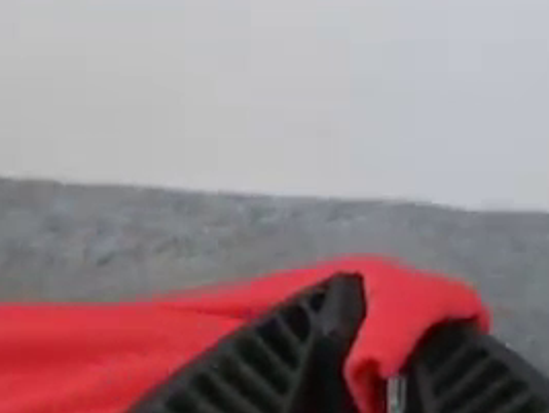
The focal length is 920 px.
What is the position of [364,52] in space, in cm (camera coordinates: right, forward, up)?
(3.1, 32.1, 5.4)

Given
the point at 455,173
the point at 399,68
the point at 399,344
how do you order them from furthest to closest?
the point at 455,173 > the point at 399,68 > the point at 399,344

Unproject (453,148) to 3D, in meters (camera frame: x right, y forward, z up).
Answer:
(0.068, 0.353, 0.022)

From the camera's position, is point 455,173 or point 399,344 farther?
point 455,173

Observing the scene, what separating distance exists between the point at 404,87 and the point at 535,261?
0.09 m

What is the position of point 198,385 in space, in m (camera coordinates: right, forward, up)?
(-0.008, 0.109, -0.020)

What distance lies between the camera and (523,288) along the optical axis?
1.135 ft

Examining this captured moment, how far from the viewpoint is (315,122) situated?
13.70 inches

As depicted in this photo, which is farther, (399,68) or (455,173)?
(455,173)

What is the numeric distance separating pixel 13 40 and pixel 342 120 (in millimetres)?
115

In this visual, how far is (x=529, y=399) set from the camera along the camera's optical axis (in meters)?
0.10

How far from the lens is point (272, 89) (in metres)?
0.34

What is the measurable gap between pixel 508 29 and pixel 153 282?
0.15 metres

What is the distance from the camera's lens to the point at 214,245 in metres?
0.36

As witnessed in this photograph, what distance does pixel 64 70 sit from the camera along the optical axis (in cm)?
33.7

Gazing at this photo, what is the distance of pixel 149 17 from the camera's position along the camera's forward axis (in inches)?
12.44

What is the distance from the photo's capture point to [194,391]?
0.353 feet

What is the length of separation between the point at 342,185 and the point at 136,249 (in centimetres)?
8.1

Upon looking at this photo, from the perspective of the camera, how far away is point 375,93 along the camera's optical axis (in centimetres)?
33.5

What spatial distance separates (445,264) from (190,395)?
257mm

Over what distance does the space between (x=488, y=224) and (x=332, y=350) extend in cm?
25.5

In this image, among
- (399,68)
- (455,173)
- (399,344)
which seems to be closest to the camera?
(399,344)
